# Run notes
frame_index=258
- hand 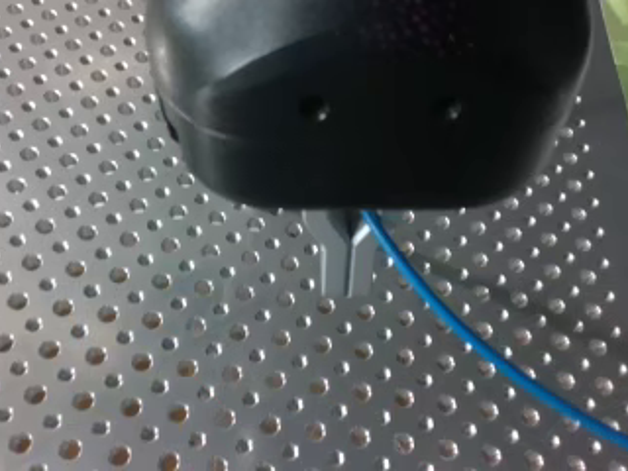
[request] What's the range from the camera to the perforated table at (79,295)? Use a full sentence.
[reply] The perforated table at (79,295) sits 27.5 cm from the camera.
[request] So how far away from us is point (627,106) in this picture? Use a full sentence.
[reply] Relative to the camera, point (627,106) sits at a depth of 39.5 cm.
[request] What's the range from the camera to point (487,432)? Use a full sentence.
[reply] The camera sees point (487,432) at a depth of 27.3 cm.
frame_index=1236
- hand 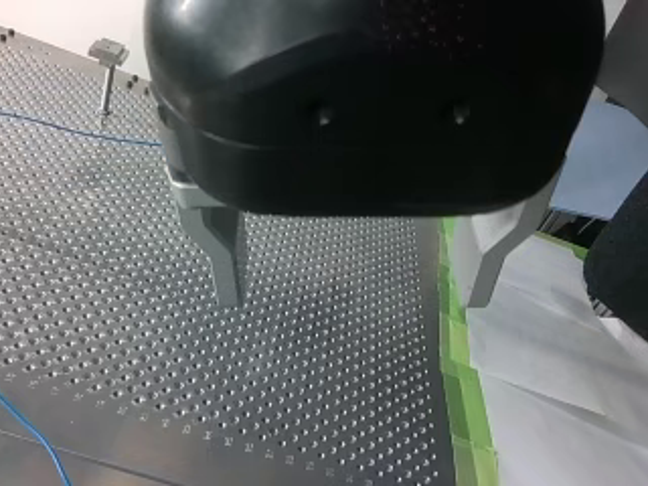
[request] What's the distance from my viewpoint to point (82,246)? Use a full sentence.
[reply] From where the picture was taken, point (82,246) is about 69.0 cm away.
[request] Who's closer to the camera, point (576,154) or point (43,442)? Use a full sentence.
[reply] Measured from the camera, the closer of point (576,154) and point (43,442) is point (43,442).
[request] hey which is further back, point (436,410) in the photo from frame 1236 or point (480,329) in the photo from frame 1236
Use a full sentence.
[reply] From the camera's viewpoint, the farther of point (436,410) in the photo from frame 1236 and point (480,329) in the photo from frame 1236 is point (480,329) in the photo from frame 1236.
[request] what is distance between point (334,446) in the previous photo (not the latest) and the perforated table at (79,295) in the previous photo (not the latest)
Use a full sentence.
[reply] distance from point (334,446) in the previous photo (not the latest) to the perforated table at (79,295) in the previous photo (not the latest) is roughly 13.6 cm
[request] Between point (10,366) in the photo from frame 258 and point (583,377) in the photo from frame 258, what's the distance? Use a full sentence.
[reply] As the crow flies, point (10,366) in the photo from frame 258 to point (583,377) in the photo from frame 258 is 26.7 cm.
